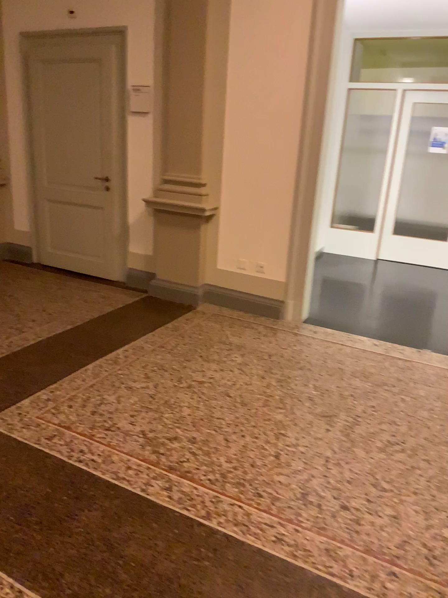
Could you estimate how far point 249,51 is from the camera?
12.5ft

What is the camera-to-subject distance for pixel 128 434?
2.46 meters

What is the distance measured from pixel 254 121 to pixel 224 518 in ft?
9.77

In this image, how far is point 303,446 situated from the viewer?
246cm

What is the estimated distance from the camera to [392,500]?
2.13 meters

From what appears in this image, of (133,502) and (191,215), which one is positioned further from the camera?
(191,215)

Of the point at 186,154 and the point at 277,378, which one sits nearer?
the point at 277,378

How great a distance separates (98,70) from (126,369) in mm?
2835

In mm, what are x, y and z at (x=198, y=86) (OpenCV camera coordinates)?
(-201, -1668, 4027)

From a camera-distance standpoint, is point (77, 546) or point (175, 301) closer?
point (77, 546)

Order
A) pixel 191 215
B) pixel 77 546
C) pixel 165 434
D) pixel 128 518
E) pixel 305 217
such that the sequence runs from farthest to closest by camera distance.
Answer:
pixel 191 215 → pixel 305 217 → pixel 165 434 → pixel 128 518 → pixel 77 546

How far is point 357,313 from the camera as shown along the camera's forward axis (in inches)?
174

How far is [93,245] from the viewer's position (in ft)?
16.2

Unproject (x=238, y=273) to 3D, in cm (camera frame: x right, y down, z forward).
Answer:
(13, -17, 430)

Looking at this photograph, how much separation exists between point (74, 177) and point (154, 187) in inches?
38.3

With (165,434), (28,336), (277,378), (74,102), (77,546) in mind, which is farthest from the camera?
(74,102)

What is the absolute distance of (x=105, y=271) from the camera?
4910 mm

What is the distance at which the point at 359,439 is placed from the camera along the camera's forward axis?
2553 mm

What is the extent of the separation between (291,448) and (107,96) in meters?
3.52

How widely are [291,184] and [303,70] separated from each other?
82cm

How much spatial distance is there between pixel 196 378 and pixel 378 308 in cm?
213

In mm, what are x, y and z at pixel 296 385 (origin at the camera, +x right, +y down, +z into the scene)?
(455, 577, 3084)

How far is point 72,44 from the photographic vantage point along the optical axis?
4.46m
